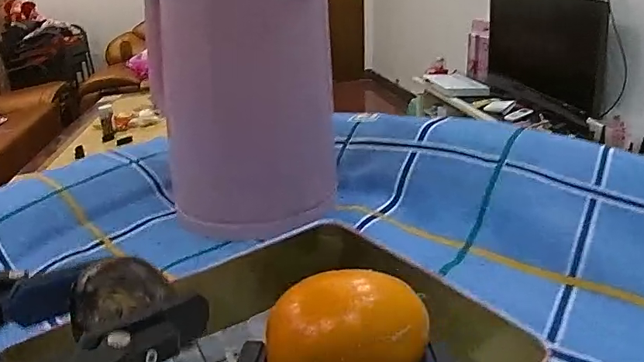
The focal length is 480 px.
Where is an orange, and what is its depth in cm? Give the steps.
Position in the image: (346, 333)
Edges: (266, 343), (425, 343)
Size in the image = 425 - 266 = 159 px
Physical size ~ 3.7 cm
Distance from the camera = focal length * physical size / size in the image = 480 * 3.7 / 159 = 11.2 cm
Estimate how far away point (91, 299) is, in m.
0.15
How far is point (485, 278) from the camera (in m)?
0.30
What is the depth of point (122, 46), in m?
3.29
